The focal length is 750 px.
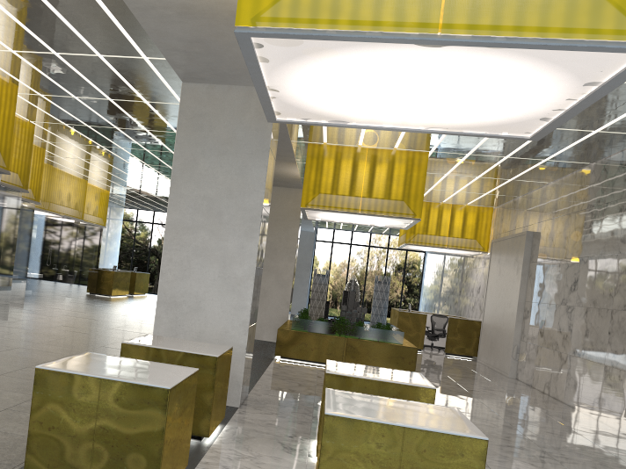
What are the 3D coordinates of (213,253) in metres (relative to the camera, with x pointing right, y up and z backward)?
(-1.67, -0.31, -12.61)

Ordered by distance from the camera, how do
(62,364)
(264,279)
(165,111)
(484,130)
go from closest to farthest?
(62,364) → (484,130) → (165,111) → (264,279)

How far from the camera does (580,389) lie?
19.0 metres

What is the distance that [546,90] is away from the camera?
7.31 metres

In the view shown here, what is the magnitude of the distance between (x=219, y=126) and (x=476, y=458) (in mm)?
7865

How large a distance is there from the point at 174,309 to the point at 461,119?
6011 millimetres

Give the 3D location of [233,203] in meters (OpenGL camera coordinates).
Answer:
(-1.33, 0.53, -12.66)

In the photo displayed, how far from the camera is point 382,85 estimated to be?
24.5ft

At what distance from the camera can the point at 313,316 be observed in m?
22.8

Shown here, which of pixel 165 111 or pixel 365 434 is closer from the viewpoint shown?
pixel 365 434

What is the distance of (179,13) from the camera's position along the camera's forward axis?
369 inches

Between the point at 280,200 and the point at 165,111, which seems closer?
the point at 165,111

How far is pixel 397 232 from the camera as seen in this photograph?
48898 millimetres

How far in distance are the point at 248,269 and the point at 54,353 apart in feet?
18.7

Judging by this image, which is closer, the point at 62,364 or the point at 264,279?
the point at 62,364

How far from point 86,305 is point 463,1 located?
28.5 m

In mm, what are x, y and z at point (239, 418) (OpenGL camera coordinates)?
(-1121, -2835, -11494)

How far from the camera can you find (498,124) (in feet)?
28.8

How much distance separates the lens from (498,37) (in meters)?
6.02

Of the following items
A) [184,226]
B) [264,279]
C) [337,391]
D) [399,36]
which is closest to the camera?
[399,36]

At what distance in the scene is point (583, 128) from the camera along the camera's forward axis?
16.6 meters

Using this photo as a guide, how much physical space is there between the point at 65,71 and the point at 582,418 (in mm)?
13166

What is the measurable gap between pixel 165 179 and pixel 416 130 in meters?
24.1
